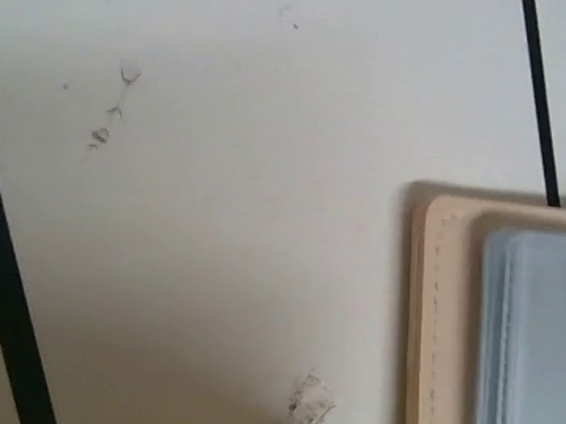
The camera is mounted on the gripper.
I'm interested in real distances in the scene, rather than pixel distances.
> What's the as-the-crow-flies distance from the point at column 232, row 271 to the point at column 2, row 262?
About 2.9cm.
> I'm checking: the point at column 352, row 223 further than 6cm from the camera?
Yes.
> Estimate depth: the point at column 213, row 11.
About 8.9cm.
> Estimate depth: the point at column 178, row 79.
About 8.6cm.
